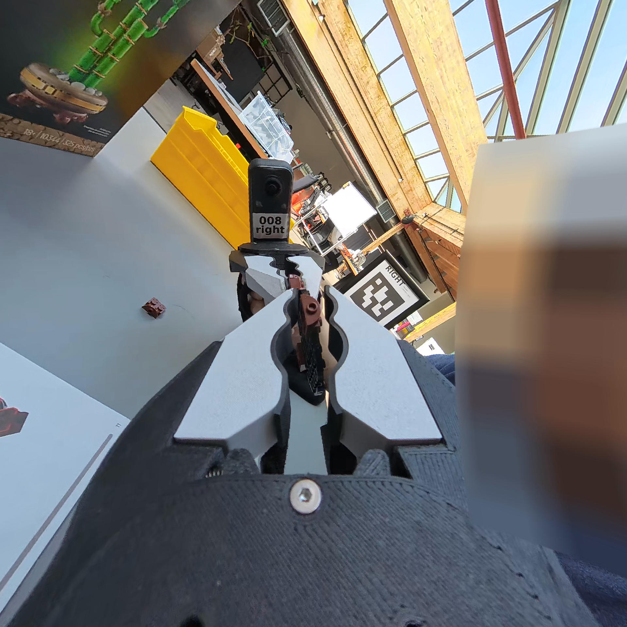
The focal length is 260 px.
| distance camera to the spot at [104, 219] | 274mm |
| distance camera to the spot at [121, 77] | 248mm |
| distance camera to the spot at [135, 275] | 266mm |
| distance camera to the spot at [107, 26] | 204mm |
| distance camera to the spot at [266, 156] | 1469mm |
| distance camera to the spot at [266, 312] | 111mm |
